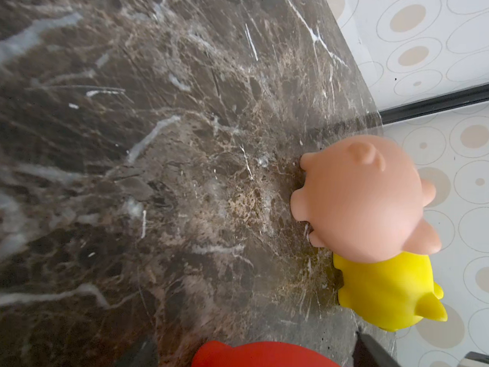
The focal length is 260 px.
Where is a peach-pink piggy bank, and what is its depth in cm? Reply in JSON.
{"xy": [363, 197], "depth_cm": 20.6}
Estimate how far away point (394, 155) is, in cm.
21.1
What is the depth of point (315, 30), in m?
0.34
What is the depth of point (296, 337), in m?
0.24
